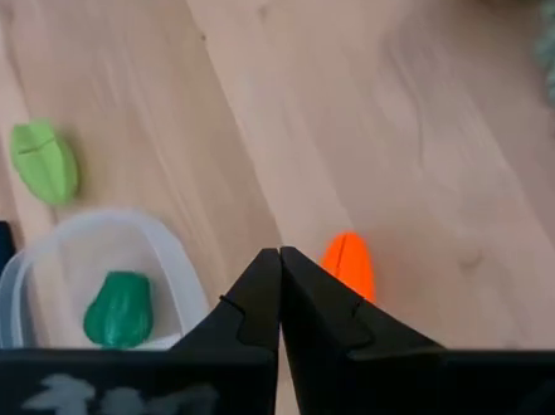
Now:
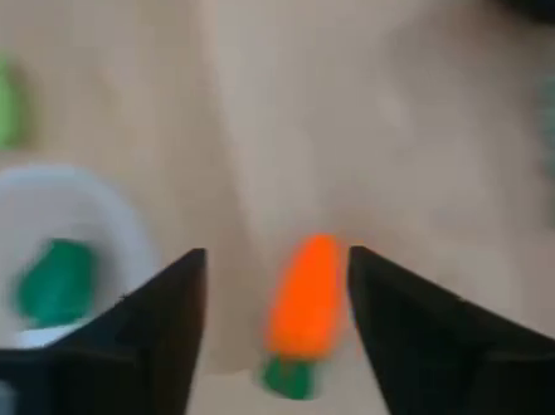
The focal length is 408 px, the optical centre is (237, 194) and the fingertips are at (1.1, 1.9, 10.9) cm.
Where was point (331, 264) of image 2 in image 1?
[364, 257]
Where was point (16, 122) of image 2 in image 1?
[74, 178]
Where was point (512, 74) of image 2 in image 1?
[505, 52]
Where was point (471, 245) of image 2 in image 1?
[498, 224]
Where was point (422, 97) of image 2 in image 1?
[419, 93]
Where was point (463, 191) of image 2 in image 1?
[479, 174]
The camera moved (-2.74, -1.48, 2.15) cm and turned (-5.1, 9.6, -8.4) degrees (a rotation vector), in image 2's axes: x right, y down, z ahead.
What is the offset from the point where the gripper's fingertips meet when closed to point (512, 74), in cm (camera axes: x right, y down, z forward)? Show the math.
Match in image 1: (505, 52)
Lens distortion: small
With the camera's turn undone = (505, 52) rotated by (5.1, -9.6, 8.4) degrees = (441, 59)
Shift in x = 441 - 512 = -71 px
Pixels from centre = 441 - 237 = 204 px
Depth = (focal length * move right - pixels from centre * move ahead) / shift = (408 * (-2.74) - 204 * 2.15) / (-71) = (-1117.92 - 438.6) / (-71) = -1556.52 / (-71) = 21.9 cm
Right of the camera: about 14.9 cm
Down from the camera: about -6.5 cm
From the fingertips = (right, down, depth) - fingertips = (14.9, -6.5, 21.9) - (1.1, 1.9, 10.9) = (13.8, -8.4, 11.0) cm
Between the fingers? no
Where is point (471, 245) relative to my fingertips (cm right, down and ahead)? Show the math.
Match in image 1: (498, 224)
Lens distortion: small
With the camera's turn undone = (498, 224) rotated by (5.1, -9.6, 8.4) degrees = (405, 216)
Shift in x = 405 - 471 = -66 px
Pixels from centre = 405 - 237 = 168 px
Depth = (focal length * move right - pixels from centre * move ahead) / shift = (408 * (-2.74) - 168 * 2.15) / (-66) = (-1117.92 - 361.2) / (-66) = -1479.12 / (-66) = 22.4 cm
Right of the camera: about 13.0 cm
Down from the camera: about 2.9 cm
From the fingertips = (right, down, depth) - fingertips = (13.0, 2.9, 22.4) - (1.1, 1.9, 10.9) = (11.9, 1.0, 11.5) cm
Between the fingers? no
